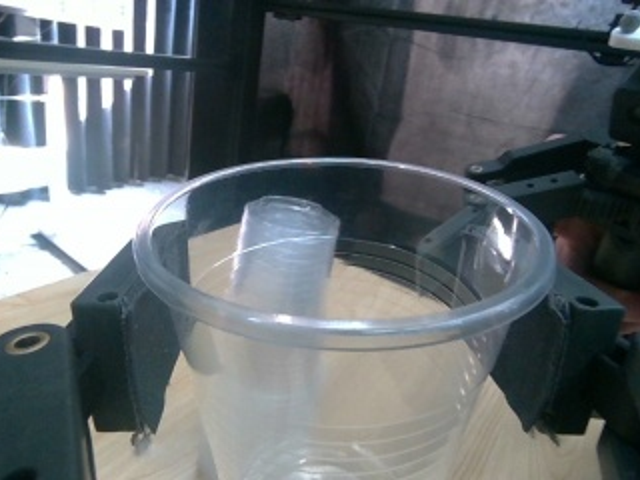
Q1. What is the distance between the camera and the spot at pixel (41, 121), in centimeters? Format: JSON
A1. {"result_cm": 176.0}

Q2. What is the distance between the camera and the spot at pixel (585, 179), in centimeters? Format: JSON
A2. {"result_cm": 20.8}

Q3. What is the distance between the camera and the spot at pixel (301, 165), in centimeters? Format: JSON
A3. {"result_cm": 13.5}

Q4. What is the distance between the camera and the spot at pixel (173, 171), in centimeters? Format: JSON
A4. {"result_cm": 256.6}

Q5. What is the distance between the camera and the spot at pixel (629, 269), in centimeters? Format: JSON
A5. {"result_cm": 21.9}

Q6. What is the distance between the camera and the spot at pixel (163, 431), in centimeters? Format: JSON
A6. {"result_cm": 30.3}

